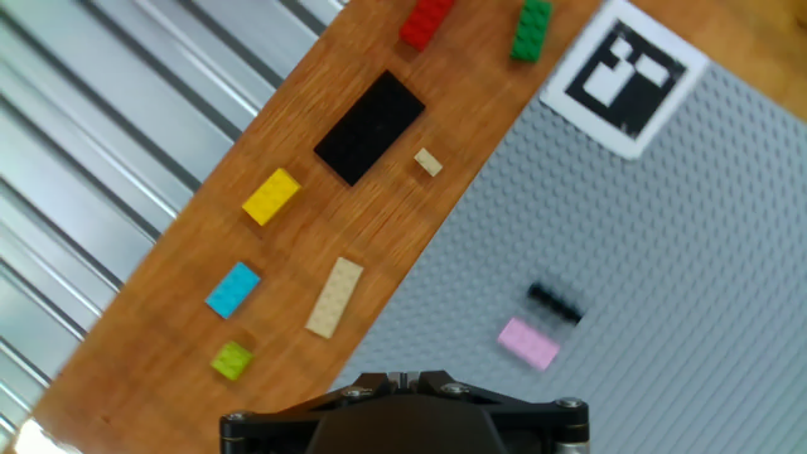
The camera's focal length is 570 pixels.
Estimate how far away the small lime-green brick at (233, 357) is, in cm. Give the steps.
Physical span ≈ 1.9 cm
Edges: (222, 374), (241, 347)
Span in pixels = √((241 - 222)² + (374 - 347)²) = 33 px
Depth = focal length × physical span / span in pixels = 570 × 1.9 / 33 = 32.8 cm
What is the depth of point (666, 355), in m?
0.336
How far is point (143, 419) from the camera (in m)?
0.335
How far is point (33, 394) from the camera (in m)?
0.336
